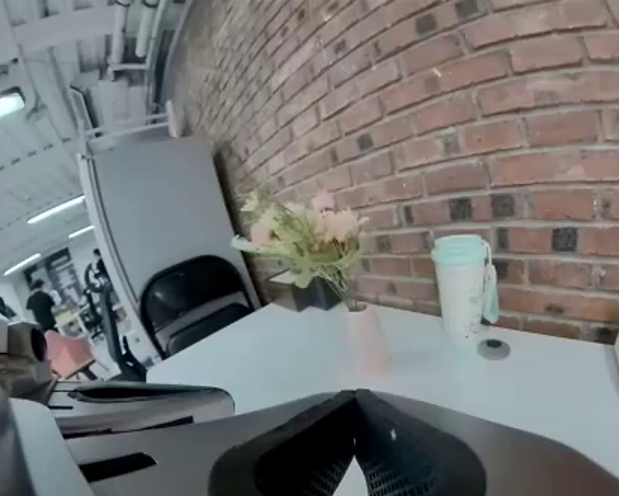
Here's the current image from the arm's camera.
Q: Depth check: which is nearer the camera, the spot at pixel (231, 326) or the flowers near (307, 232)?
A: The flowers near (307, 232).
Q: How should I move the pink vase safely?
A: Grip its body gently and keep it upright.
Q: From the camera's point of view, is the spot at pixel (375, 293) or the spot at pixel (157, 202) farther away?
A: The spot at pixel (157, 202).
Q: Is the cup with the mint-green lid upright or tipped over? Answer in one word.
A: Upright
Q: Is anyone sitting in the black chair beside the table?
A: No, it's empty.
